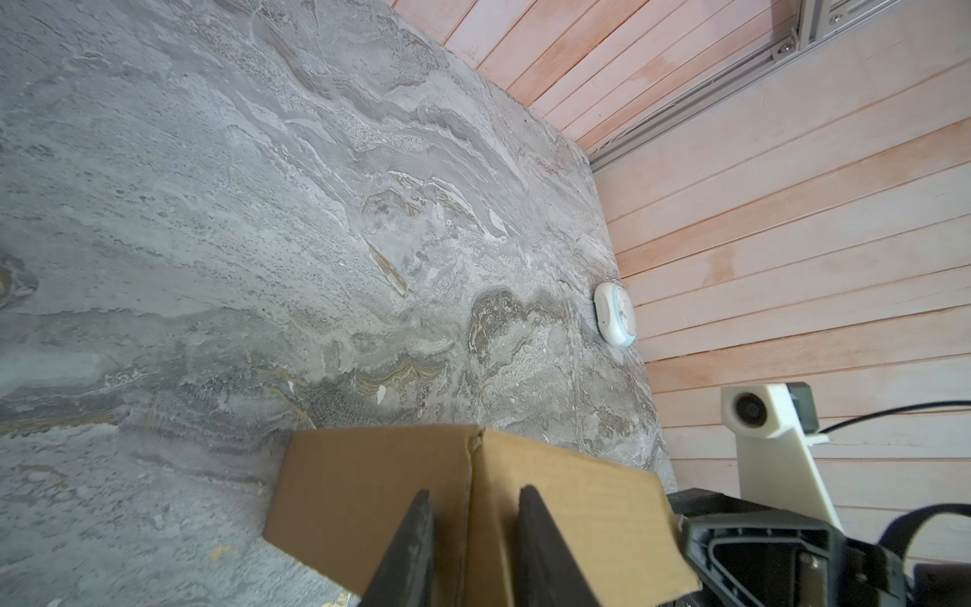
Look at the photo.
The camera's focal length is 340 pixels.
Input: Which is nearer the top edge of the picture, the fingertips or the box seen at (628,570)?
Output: The fingertips.
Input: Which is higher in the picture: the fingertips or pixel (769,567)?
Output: The fingertips.
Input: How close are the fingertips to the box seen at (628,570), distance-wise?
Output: ~8.5 centimetres.
